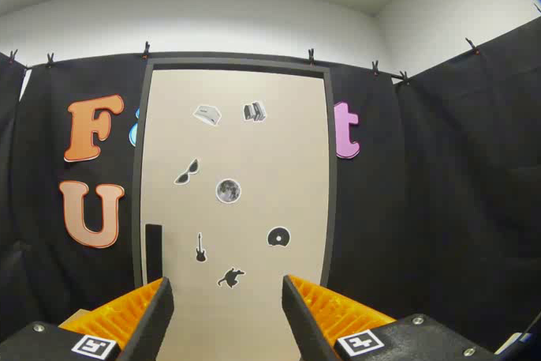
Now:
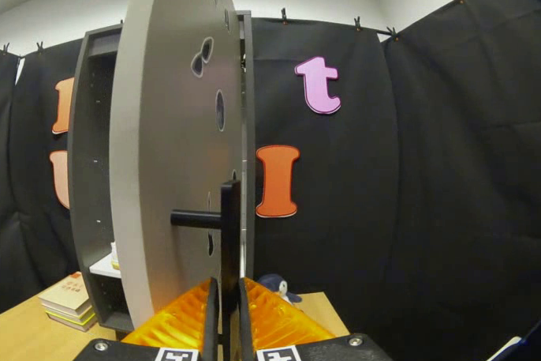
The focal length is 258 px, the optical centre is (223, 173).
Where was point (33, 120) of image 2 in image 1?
[40, 142]
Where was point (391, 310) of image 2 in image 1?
hidden
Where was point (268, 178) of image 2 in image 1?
hidden
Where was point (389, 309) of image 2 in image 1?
hidden
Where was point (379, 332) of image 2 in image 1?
hidden
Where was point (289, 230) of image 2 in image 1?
hidden
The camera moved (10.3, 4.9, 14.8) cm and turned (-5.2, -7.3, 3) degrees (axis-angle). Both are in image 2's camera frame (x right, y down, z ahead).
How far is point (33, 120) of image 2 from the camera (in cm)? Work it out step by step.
Match in image 1: (40, 142)
Lens distortion: too large to triangulate
Depth by eye ~ 94.2 cm
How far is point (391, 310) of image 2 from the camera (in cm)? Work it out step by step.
Match in image 1: hidden, so can't triangulate
Depth by eye ~ 81.9 cm
